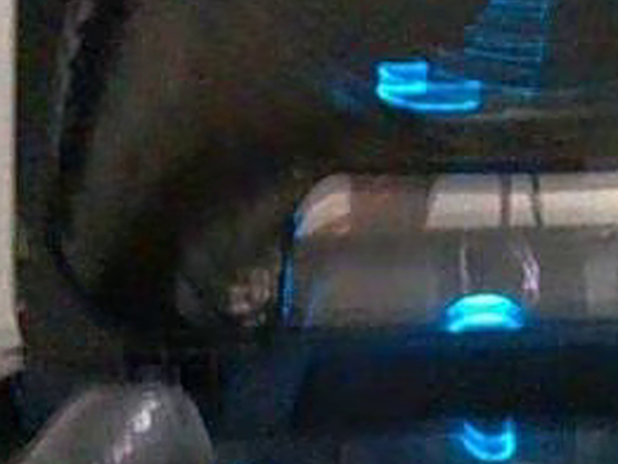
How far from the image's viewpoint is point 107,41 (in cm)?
46.0

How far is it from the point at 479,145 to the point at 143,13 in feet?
0.55

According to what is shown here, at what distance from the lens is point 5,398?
48.1 centimetres

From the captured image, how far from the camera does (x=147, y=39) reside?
0.46m

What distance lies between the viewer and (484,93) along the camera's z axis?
44.9 centimetres

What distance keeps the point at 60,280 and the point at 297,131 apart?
0.14 meters

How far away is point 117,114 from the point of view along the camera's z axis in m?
0.46

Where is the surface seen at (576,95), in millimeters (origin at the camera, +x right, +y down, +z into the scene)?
(123, -61, 447)

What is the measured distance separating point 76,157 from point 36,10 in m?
0.07

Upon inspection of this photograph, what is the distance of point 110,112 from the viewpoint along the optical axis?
18.25 inches

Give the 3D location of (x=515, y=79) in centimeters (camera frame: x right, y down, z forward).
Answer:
(9.4, -6.8, 44.6)

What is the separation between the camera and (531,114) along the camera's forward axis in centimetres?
45.3

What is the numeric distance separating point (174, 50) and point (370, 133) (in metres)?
0.10

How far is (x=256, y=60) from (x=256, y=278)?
0.11m

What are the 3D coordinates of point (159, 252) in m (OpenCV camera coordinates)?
(-0.074, 0.012, 0.481)

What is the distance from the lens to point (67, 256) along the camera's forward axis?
0.48 meters

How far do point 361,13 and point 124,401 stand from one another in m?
0.37

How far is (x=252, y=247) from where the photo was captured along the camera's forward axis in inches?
19.20
